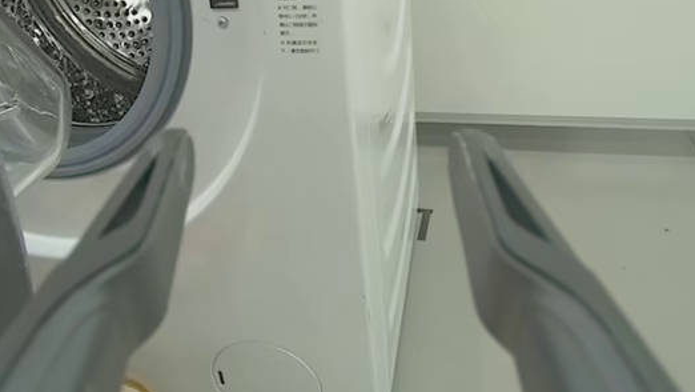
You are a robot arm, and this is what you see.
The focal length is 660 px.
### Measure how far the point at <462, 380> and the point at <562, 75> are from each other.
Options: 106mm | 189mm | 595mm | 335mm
595mm

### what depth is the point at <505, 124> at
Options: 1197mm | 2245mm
1197mm

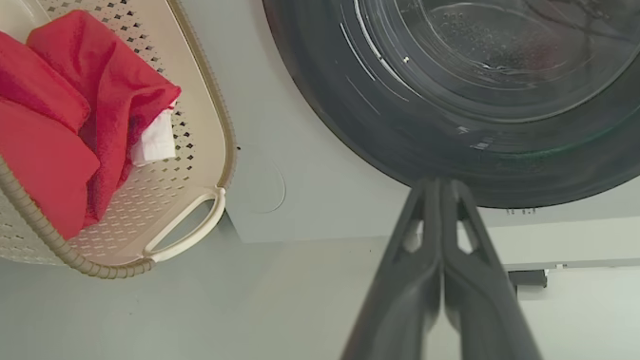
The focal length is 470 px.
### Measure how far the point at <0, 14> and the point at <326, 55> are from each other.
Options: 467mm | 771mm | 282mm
282mm

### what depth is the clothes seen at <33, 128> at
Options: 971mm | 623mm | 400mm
400mm

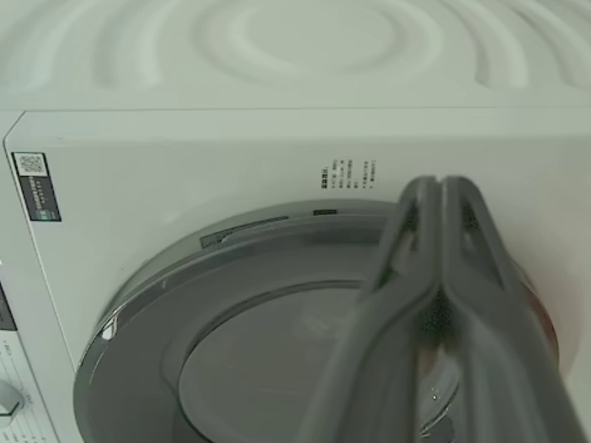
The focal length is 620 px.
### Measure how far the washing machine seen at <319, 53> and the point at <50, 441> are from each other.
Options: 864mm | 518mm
518mm

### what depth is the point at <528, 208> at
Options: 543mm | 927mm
543mm

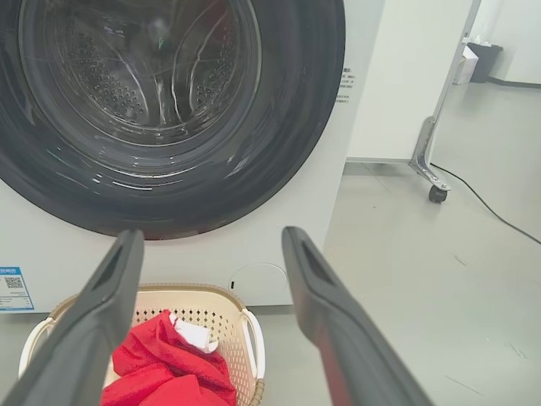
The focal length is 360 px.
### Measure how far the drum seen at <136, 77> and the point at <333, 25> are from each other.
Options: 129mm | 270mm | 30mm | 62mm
270mm

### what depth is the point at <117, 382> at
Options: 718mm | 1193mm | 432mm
432mm

